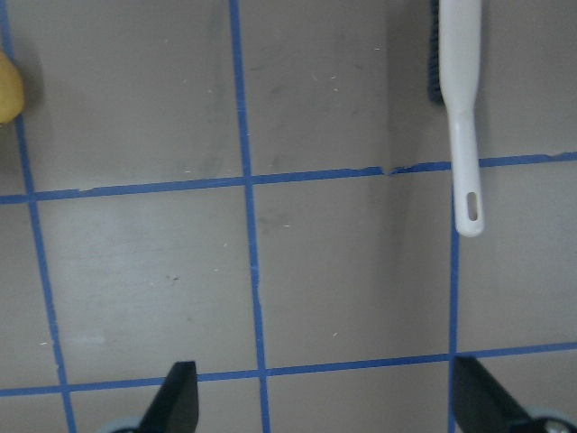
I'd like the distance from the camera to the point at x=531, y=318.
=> 51.5cm
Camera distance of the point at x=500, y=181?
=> 48.2cm
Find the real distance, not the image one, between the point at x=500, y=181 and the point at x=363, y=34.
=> 22.8cm
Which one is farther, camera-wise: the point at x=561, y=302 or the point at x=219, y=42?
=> The point at x=561, y=302
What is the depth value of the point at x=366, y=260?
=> 49.5cm
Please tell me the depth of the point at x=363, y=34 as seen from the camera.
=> 44.8cm
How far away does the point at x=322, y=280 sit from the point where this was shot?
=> 49.7cm
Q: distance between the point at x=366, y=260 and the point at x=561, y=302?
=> 24.9cm
